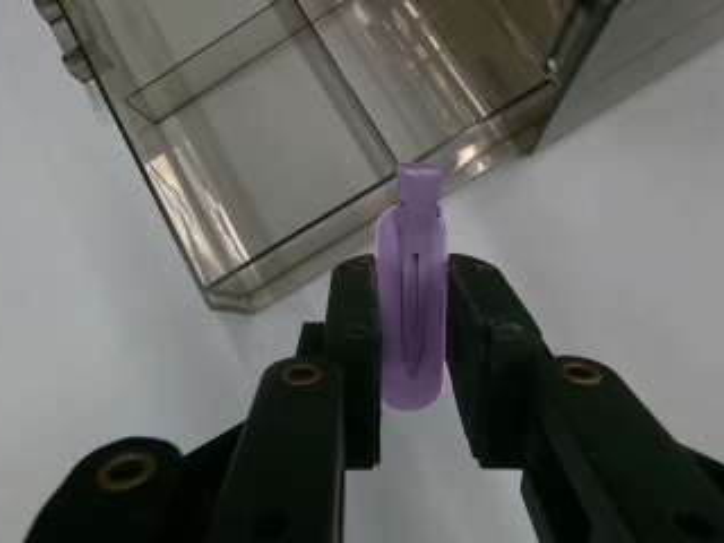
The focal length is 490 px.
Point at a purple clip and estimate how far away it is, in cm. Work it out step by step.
Location: (410, 231)
Opposite edges: (410, 164), (410, 408)
Size in pixels = 408 - 164 = 244 px
Actual size ≈ 4.6 cm
Depth = focal length * actual size / size in pixels = 490 * 4.6 / 244 = 9.2 cm
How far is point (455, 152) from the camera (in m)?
0.153
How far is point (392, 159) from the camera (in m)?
0.161
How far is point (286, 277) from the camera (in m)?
0.160
